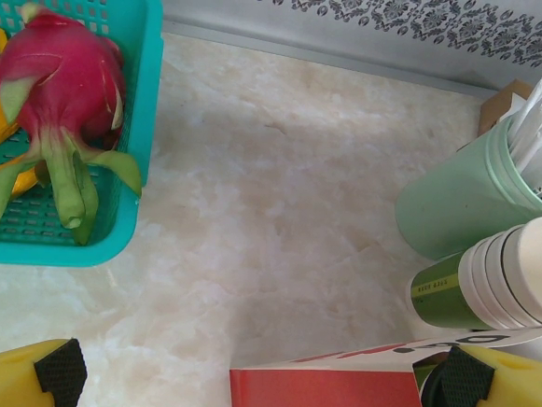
Figure out whether the mint cup located at <454, 201> lies left or right of the hand. Answer: Right.
Find the depth of the mint cup located at <454, 201>. Answer: 362 mm.
how far in front of the tool tip is the lidless stacked cups located at <492, 280>, along the approach Answer: 175 mm.
Give the horizontal offset in the image from the fingertips to the lidless stacked cups located at <492, 280>. Answer: Right 182 mm.
